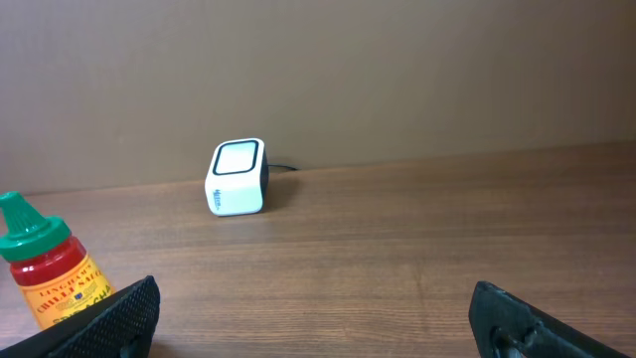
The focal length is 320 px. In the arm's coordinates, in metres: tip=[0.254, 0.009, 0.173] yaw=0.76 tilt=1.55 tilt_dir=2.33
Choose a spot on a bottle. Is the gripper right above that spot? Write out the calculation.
Bottle: at (63, 282)
Spot straight below the gripper: below the image
Gap right in the image ≈ -0.196 m
Gap up in the image ≈ 0.106 m
Image right, in the arm's axes = (cos(yaw), sin(yaw)) = (cos(0.76), sin(0.76)) = (0.725, 0.689)
Image up, in the arm's axes = (-sin(yaw), cos(yaw)) = (-0.689, 0.725)
Move = gap right × image right + gap up × image up = -0.196 × (0.725, 0.689) + 0.106 × (-0.689, 0.725) = (-0.215, -0.058) m
New position = tip + move = (0.254, 0.009) + (-0.215, -0.058) = (0.039, -0.049) m
Distance to move = √((-0.215)² + (-0.058)²) = 0.223 m
Lined up (within 0.02 m)? 0.223 ≥ 0.02, so no
